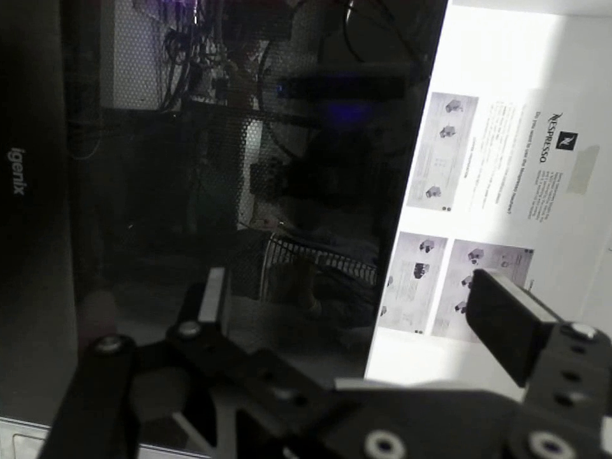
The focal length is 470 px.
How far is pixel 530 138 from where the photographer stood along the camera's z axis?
2.221 feet

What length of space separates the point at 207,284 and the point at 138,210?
0.453 feet

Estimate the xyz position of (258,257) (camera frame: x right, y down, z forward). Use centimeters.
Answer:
(-2.7, 1.6, 26.1)

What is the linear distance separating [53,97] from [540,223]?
2.174 feet

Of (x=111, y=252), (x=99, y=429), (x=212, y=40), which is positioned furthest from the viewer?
(x=111, y=252)

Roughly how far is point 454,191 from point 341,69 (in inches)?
20.13

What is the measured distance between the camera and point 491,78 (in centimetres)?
66.4

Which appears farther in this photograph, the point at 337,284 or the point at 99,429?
the point at 337,284

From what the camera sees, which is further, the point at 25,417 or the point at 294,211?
the point at 25,417

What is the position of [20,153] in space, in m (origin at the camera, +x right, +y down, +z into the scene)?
(-0.161, -0.043, 0.251)

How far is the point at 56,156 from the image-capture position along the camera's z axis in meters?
0.251

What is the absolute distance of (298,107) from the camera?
23.9cm

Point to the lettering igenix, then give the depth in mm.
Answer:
(16, 171), 255 mm

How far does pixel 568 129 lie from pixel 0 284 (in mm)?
694

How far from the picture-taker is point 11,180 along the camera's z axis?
25.6 cm

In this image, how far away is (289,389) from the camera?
0.089 metres

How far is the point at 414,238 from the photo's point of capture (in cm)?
72.8

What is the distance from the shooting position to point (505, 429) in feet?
0.305
